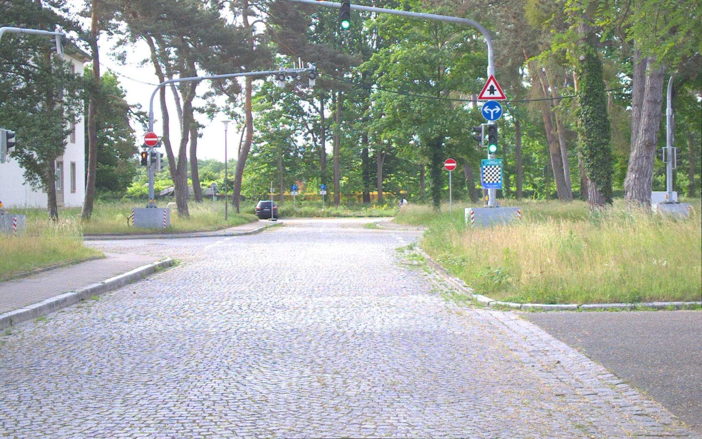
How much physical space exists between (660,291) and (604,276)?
117 cm

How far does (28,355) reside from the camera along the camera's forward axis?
40.3 feet

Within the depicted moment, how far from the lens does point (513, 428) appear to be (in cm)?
829

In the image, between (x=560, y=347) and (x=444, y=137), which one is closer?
(x=560, y=347)

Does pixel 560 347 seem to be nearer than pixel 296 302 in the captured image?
Yes

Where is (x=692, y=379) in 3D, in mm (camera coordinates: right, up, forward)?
(2846, -1349, 10367)

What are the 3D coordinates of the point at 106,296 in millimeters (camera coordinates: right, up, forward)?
(-3944, -1315, 20374)

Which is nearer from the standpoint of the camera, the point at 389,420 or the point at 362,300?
the point at 389,420

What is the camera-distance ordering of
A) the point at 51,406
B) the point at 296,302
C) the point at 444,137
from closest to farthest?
the point at 51,406 → the point at 296,302 → the point at 444,137

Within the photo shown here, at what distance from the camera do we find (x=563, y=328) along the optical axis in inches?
577

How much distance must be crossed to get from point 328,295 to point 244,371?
8315mm

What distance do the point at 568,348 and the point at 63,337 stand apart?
5.44m

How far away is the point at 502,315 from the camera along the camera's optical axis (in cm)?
1683

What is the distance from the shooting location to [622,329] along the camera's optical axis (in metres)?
14.3

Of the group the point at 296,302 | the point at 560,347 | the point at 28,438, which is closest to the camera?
the point at 28,438

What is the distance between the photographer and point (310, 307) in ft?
54.9

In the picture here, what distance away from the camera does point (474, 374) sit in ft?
35.2

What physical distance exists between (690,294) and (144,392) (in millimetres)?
9639

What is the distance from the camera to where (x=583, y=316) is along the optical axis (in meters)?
16.2

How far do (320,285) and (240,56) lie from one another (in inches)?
1515

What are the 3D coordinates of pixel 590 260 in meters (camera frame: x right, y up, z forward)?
(4.09, -0.76, 21.15)

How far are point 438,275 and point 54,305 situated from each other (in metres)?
10.4

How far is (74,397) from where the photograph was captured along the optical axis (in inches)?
377
